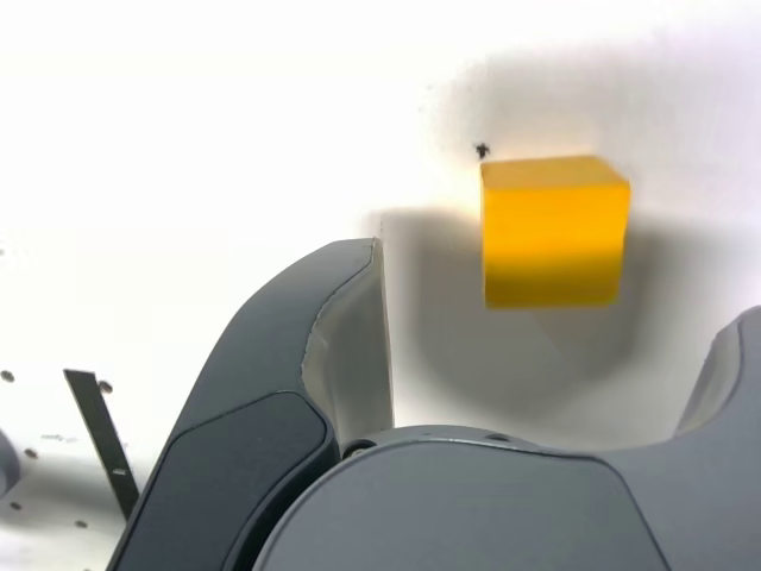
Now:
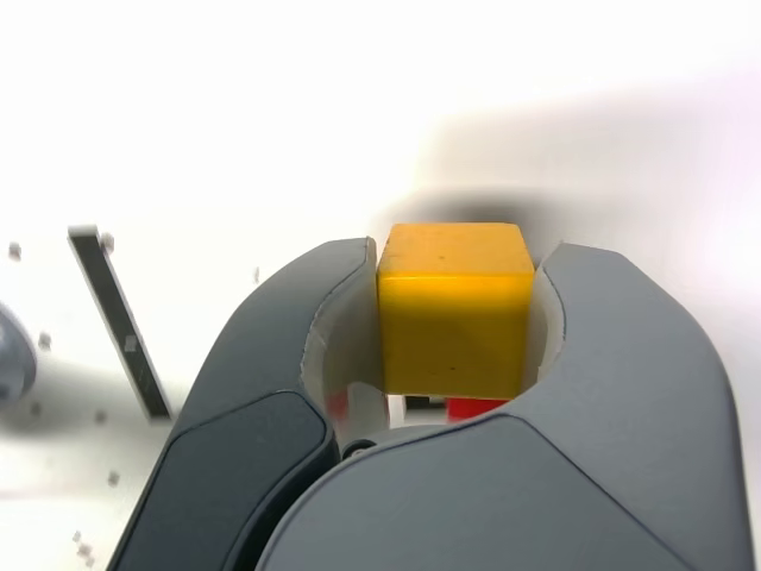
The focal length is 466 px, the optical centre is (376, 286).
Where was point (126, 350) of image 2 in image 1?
[114, 472]
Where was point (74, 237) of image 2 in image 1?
[69, 372]
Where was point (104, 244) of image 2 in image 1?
[100, 387]
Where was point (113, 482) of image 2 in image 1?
out of view
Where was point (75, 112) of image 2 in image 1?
[80, 271]
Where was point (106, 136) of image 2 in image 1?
[111, 297]
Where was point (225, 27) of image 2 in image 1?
[247, 226]
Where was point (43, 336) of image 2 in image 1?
[30, 449]
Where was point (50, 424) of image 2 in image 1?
[30, 519]
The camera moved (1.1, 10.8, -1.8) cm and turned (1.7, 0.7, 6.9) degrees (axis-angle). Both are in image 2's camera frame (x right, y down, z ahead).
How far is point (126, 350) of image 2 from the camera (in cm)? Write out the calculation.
In image 1: (114, 472)
Lens distortion: small
With the camera's turn undone = (114, 472) rotated by (-1.7, -0.7, -6.9) degrees = (129, 521)
Shift in y = 521 - 350 = 171 px
Pixels from centre = 521 - 286 = 235 px
Depth = (focal length * move down - pixels from centre * move ahead) / shift = (466 * 10.8 - 235 * (-1.8)) / 171 = (5032.8 - (-423)) / 171 = 5455.8 / 171 = 31.9 cm
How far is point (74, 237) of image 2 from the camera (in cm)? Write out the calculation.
In image 1: (69, 372)
Lens distortion: small
With the camera's turn undone = (69, 372) rotated by (-1.7, -0.7, -6.9) degrees = (72, 424)
Shift in y = 424 - 237 = 187 px
Pixels from centre = 424 - 286 = 138 px
Depth = (focal length * move down - pixels from centre * move ahead) / shift = (466 * 10.8 - 138 * (-1.8)) / 187 = (5032.8 - (-248.4)) / 187 = 5281.2 / 187 = 28.2 cm
